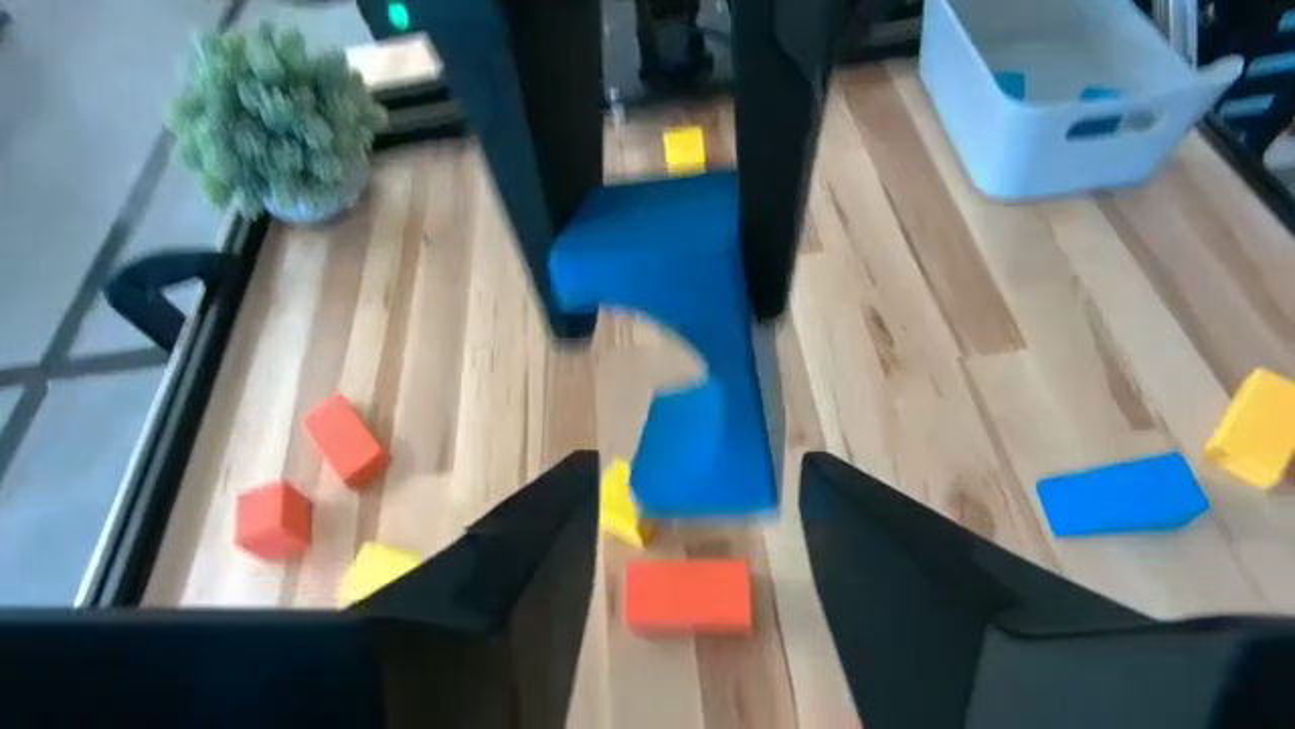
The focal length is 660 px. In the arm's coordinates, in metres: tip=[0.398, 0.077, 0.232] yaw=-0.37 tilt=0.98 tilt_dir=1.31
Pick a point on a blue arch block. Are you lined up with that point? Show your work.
Blue arch block: at (644, 256)
Where the gripper would land if it went straight down: (721, 525)
Gap right in the picture ≈ -0.006 m
Gap up in the picture ≈ 0.023 m
Picture right, in the arm's axes = (cos(yaw), sin(yaw)) = (cos(-0.37), sin(-0.37)) = (0.932, -0.362)
Picture up, in the arm's axes = (-sin(yaw), cos(yaw)) = (0.362, 0.932)
Move = gap right * picture right + gap up * picture up = -0.006 * (0.932, -0.362) + 0.023 * (0.362, 0.932) = (0.003, 0.024) m
Target = tip + move = (0.398, 0.077) + (0.003, 0.024) = (0.401, 0.101) m
Length of the move = sqrt(0.003^2 + 0.024^2) = 0.024 m
Lined up (within 0.02 m)? 0.024 >= 0.02, so no
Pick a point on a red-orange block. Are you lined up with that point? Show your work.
Red-orange block: at (684, 594)
Where the gripper would land if it went straight down: (721, 525)
Gap right in the picture ≈ -0.030 m
Gap up in the picture ≈ 0.047 m, ignoring height (the point only appears below the landing spot because of the viewpoint)
Picture right, in the arm's axes = (cos(yaw), sin(yaw)) = (cos(-0.37), sin(-0.37)) = (0.932, -0.362)
Picture up, in the arm's axes = (-sin(yaw), cos(yaw)) = (0.362, 0.932)
Move = gap right * picture right + gap up * picture up = -0.030 * (0.932, -0.362) + 0.047 * (0.362, 0.932) = (-0.011, 0.055) m
Target = tip + move = (0.398, 0.077) + (-0.011, 0.055) = (0.387, 0.132) m
Length of the move = sqrt((-0.011)^2 + 0.055^2) = 0.056 m
Lined up (within 0.02 m)? 0.056 >= 0.02, so no
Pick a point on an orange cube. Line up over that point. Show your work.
Orange cube: at (272, 519)
Where the gripper would land if it went straight down: (721, 525)
Gap right in the picture ≈ -0.262 m
Gap up in the picture ≈ 0.097 m
Picture right, in the arm's axes = (cos(yaw), sin(yaw)) = (cos(-0.37), sin(-0.37)) = (0.932, -0.362)
Picture up, in the arm's axes = (-sin(yaw), cos(yaw)) = (0.362, 0.932)
Move = gap right * picture right + gap up * picture up = -0.262 * (0.932, -0.362) + 0.097 * (0.362, 0.932) = (-0.209, 0.185) m
Target = tip + move = (0.398, 0.077) + (-0.209, 0.185) = (0.189, 0.262) m
Length of the move = sqrt((-0.209)^2 + 0.185^2) = 0.279 m
Lined up already (within 0.02 m)? 0.279 >= 0.02, so no
